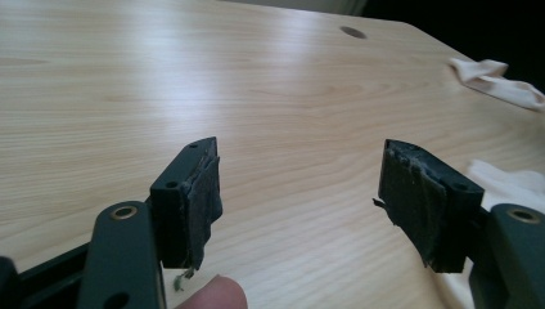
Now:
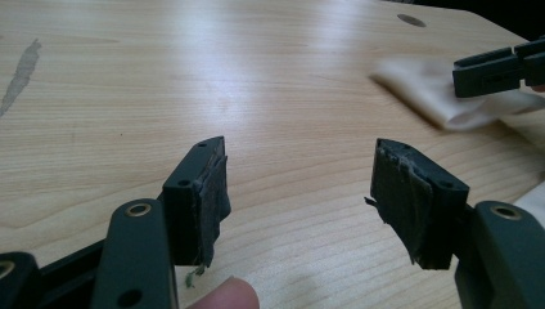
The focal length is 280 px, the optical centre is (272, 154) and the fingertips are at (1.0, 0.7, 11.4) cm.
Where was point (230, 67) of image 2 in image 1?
[183, 85]
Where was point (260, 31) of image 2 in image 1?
[208, 47]
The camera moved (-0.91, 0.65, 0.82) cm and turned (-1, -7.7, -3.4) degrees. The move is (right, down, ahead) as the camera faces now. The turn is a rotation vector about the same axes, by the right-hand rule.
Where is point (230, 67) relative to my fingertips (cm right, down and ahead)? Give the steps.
Same point in image 1: (183, 85)
Lens distortion: small
Without the rotation = (183, 85) rotated by (1, 7.7, 3.4) degrees = (227, 78)
Shift in y = 78 - 67 = 11 px
Pixels from centre = 78 - 154 = -76 px
Depth = (focal length × move down - pixels from centre × move ahead) / shift = (280 × 0.65 - (-76) × 0.82) / 11 = (182 - (-62.32)) / 11 = 244.32 / 11 = 22.2 cm
Right of the camera = (x - centre x) × depth / focal length = (230 - 272) × 22.2 / 280 = -3.3 cm
Down from the camera = (y - centre y) × depth / focal length = (67 - 154) × 22.2 / 280 = -6.9 cm
From the fingertips = (right, down, depth) - fingertips = (-3.3, -6.9, 22.2) - (1.0, 0.7, 11.4) = (-4.3, -7.6, 10.8) cm
Would the fingertips close on that exact spot? no
